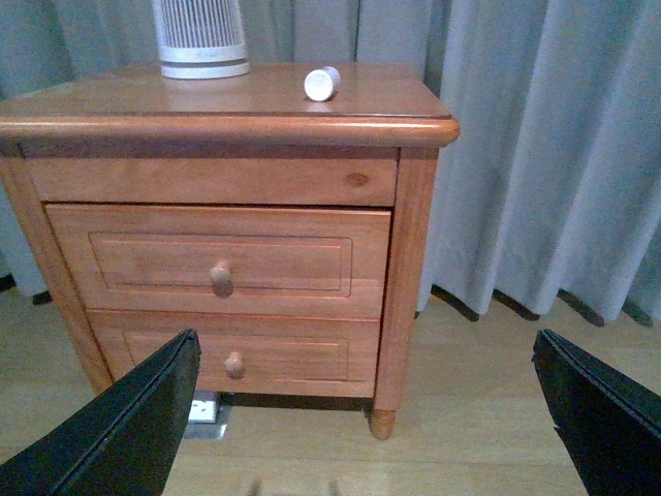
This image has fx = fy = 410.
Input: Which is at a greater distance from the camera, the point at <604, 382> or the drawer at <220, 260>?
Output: drawer at <220, 260>
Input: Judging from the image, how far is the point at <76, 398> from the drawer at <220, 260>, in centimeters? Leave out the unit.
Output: 47.9
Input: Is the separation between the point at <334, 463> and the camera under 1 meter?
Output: Yes
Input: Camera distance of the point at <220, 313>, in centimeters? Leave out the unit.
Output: 50.8
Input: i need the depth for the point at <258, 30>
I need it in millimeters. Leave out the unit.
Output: 706
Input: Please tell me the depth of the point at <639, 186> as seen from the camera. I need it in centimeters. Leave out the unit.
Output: 73.4
